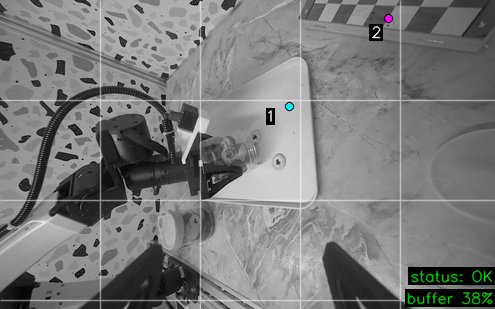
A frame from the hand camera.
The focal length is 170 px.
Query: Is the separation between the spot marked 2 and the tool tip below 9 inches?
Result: Nope.
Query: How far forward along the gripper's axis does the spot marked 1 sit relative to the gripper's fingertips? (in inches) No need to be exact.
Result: Still 11 inches.
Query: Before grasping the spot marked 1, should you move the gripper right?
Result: Yep.
